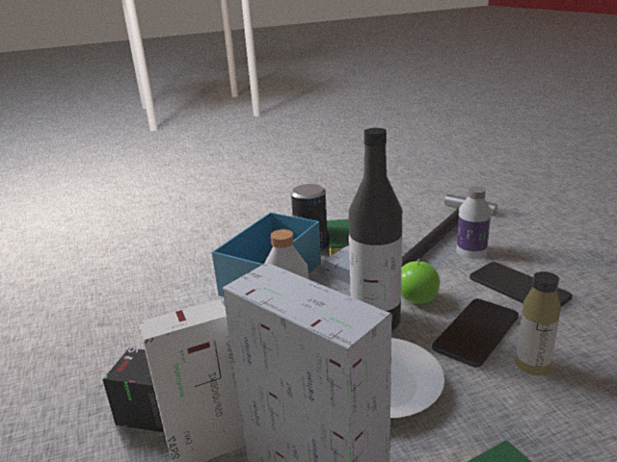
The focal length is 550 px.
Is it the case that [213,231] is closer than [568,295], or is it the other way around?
[568,295]

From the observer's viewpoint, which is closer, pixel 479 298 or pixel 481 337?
pixel 481 337

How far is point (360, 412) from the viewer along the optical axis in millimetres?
472

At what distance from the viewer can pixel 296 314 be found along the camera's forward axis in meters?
0.47

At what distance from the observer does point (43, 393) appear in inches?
29.32

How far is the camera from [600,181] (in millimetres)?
1295

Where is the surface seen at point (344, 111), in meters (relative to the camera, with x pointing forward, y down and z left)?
(2.038, -0.447, -0.135)

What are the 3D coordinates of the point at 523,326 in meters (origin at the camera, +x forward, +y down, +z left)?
(0.708, 0.124, -0.277)

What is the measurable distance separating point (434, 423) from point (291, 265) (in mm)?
267

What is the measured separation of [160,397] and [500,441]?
0.38 m

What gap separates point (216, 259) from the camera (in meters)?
0.90

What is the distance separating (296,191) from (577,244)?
538 mm

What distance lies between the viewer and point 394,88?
2346 millimetres

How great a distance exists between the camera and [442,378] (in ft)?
2.28

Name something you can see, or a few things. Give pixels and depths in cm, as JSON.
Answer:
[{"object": "box", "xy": [308, 370], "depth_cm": 47.6}, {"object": "bottle", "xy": [376, 233], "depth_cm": 74.5}]

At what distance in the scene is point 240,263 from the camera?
879 mm

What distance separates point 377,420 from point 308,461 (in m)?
0.09

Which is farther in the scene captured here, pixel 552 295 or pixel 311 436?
pixel 552 295
